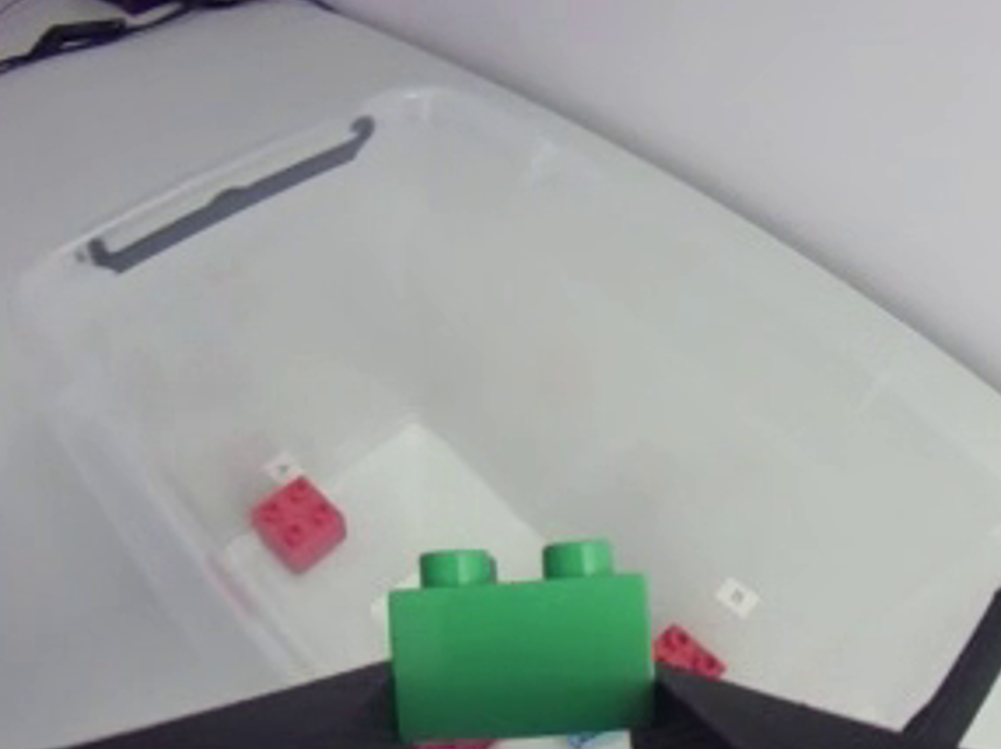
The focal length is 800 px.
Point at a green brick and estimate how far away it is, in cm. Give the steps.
Position in the image: (523, 635)
Endpoints: (388, 651), (654, 635)
Size in the image = √((654 - 388)² + (651 - 635)²) = 266 px
True size ≈ 3.3 cm
Depth = focal length · true size / size in the image = 800 · 3.3 / 266 = 9.9 cm
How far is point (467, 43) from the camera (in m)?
0.65
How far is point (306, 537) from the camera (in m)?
0.34
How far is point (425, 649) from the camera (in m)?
0.10
